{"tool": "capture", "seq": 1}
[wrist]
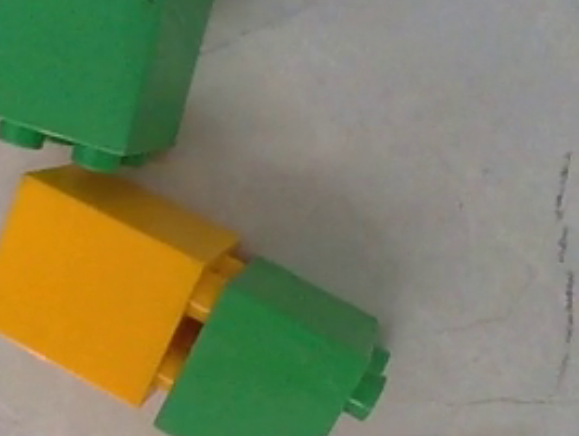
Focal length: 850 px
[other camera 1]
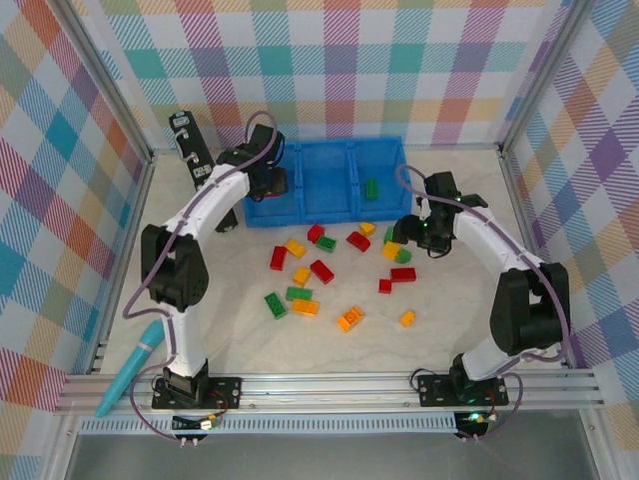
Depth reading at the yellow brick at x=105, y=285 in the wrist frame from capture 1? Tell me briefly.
Roughly 154mm.

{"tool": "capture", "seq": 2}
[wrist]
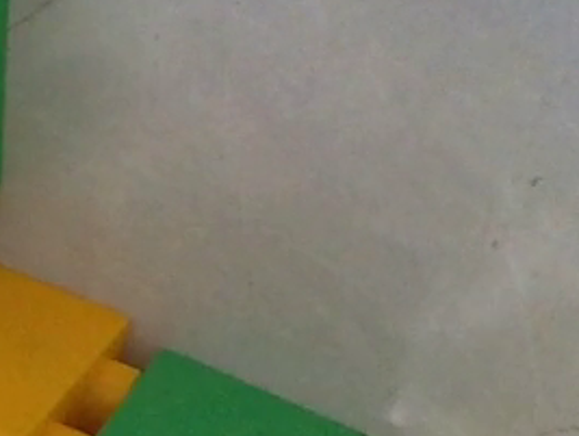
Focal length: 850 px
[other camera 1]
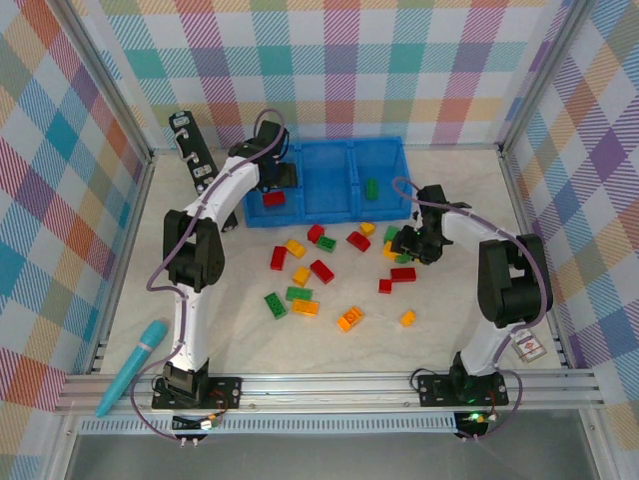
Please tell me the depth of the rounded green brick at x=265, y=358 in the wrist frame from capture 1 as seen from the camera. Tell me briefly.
Around 152mm.

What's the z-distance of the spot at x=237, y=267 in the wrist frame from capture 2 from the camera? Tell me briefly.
It's 102mm away.

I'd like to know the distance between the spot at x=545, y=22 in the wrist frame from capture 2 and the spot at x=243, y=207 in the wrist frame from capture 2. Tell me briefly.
It comes to 36mm.

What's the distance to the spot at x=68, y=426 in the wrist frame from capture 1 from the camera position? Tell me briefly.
Roughly 193mm from the viewpoint.

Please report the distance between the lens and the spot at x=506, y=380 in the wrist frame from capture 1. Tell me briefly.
Maybe 177mm.

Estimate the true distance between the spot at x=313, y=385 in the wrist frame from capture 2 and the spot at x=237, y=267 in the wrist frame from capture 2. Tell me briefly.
That's roughly 17mm.

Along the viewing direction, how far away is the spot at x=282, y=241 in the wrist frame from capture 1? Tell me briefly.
180mm.

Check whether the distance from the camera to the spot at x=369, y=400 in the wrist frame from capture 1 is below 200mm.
Yes.

